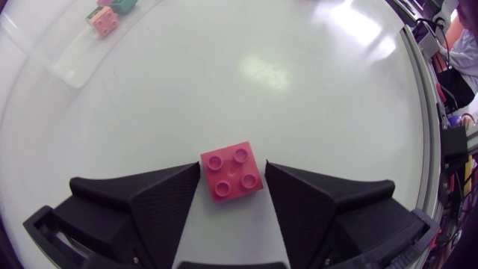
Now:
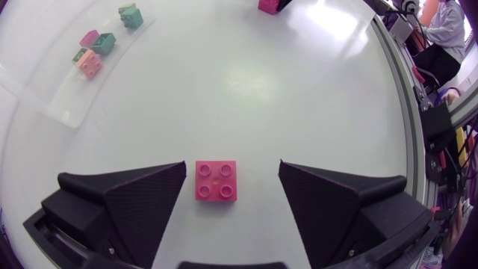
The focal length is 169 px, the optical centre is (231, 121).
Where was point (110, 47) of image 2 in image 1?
[130, 7]
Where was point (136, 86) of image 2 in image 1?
[155, 46]
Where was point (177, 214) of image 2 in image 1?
hidden
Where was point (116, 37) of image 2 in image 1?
out of view
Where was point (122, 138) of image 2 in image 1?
[129, 102]
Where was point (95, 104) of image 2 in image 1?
[105, 63]
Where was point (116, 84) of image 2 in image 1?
[132, 43]
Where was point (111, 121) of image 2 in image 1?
[120, 82]
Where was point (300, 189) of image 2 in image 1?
on the gripper
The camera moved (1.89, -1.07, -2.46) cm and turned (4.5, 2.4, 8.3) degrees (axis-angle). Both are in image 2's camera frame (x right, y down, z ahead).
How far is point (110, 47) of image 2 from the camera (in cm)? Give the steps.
Same point in image 1: (130, 7)
Lens distortion: too large to triangulate
Depth ≈ 20.2 cm
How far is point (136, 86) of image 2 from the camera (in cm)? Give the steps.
Same point in image 1: (155, 46)
Lens distortion: too large to triangulate
Depth ≈ 17.8 cm
